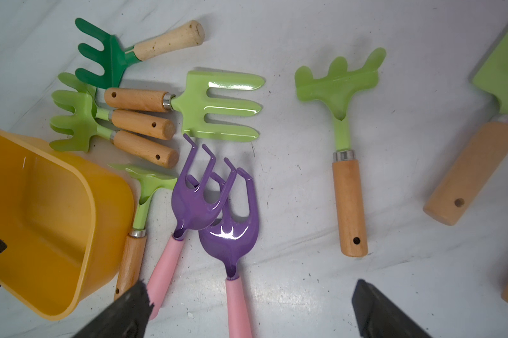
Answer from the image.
(1) Vertical misalignment, gripper frame, to the light green rake at (344,153): how much and which way?
Solution: up 1.7 centimetres
(2) Does the light green rake at (344,153) appear on the right-hand side relative to the gripper? Reply YES or NO.
Solution: YES
(3) Checking: how far is the light green rake at (344,153) from my camera right now?
Solution: about 19.1 centimetres
(4) Work out how far the storage box at (38,214) is from the camera's viewpoint.
Solution: about 32.7 centimetres
(5) Is the storage box at (38,214) to the gripper's left or to its right?
Solution: left
